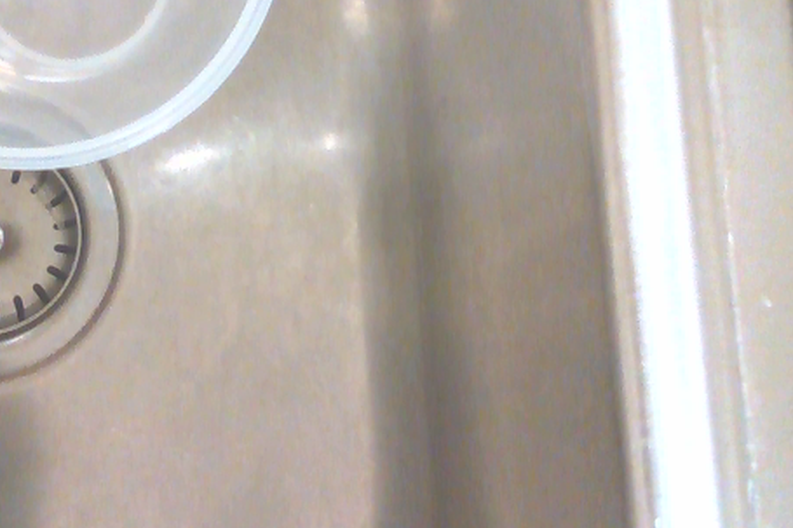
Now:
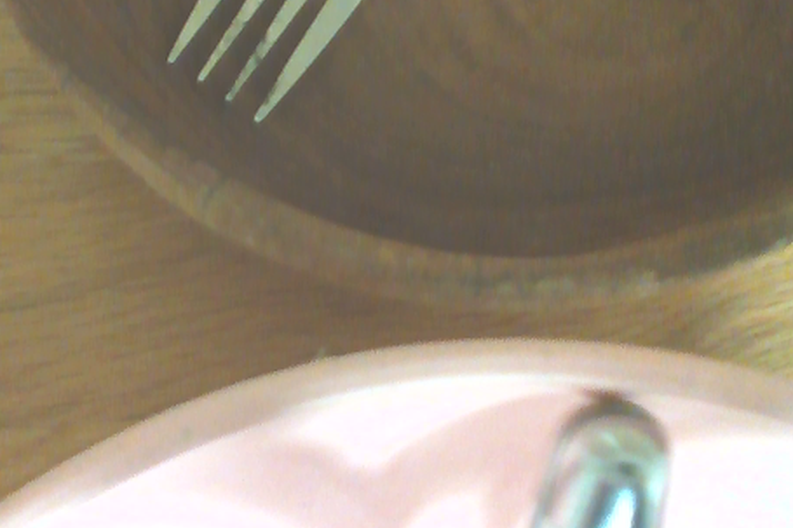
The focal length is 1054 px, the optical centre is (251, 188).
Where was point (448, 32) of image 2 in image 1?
out of view
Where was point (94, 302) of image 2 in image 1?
out of view
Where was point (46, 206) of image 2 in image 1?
out of view
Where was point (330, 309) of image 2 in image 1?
out of view
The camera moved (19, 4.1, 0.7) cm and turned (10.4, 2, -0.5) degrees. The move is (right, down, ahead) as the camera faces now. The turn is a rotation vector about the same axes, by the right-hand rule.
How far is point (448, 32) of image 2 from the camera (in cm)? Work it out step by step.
Match in image 1: out of view, so can't triangulate
Depth ≈ 20.7 cm
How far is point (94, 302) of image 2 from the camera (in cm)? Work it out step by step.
Match in image 1: out of view, so can't triangulate
Depth ≈ 19.9 cm
